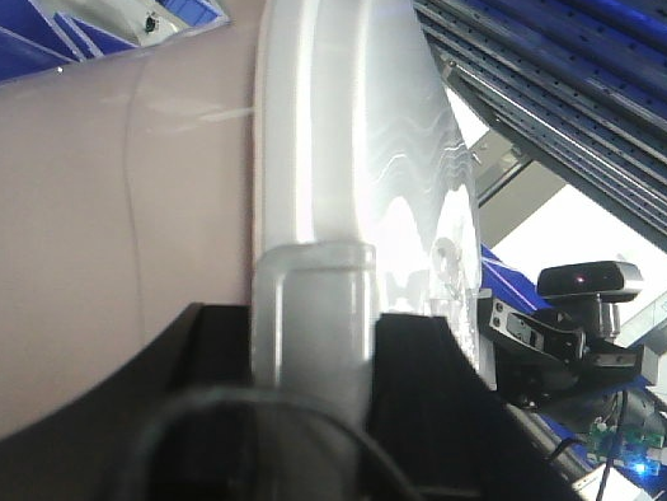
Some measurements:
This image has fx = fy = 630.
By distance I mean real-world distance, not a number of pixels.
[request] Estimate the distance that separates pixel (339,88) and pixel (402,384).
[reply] Close to 5.8 cm.
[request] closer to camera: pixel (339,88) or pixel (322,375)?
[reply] I'd say pixel (322,375).
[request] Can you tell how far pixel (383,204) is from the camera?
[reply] Close to 13.8 cm.
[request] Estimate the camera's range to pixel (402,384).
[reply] That's 9.3 cm.
